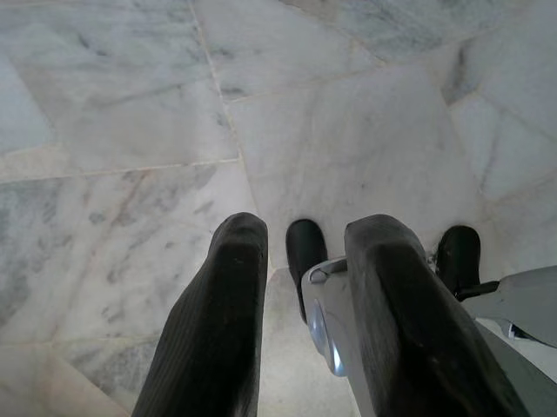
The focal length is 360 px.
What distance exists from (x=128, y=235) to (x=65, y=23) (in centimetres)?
40.9

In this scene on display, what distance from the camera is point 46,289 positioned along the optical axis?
670mm

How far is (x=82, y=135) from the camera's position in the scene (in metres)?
0.655

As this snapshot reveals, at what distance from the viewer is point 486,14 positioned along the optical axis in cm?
62.6

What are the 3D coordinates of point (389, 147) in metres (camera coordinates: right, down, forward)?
(0.195, -0.111, 0.638)

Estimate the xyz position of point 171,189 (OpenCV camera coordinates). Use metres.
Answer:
(-0.203, -0.034, 0.653)

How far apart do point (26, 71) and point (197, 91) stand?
32.4cm

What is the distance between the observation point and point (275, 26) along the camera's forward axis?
2.079 feet

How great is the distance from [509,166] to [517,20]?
0.259 meters

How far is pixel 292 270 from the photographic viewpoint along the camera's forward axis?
0.638 m

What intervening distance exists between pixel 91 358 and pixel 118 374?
61 mm

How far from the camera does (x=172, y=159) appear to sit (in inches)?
25.61

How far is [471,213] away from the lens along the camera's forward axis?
0.639 m

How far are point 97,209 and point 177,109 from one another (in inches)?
9.48

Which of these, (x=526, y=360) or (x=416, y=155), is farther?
(x=416, y=155)

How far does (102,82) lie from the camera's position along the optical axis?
2.131 feet

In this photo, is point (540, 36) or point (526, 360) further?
point (540, 36)

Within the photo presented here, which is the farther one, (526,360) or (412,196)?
(412,196)

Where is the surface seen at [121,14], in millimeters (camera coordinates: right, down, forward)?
(-294, -357, 643)

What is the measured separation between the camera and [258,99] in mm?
640

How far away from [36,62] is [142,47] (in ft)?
0.665
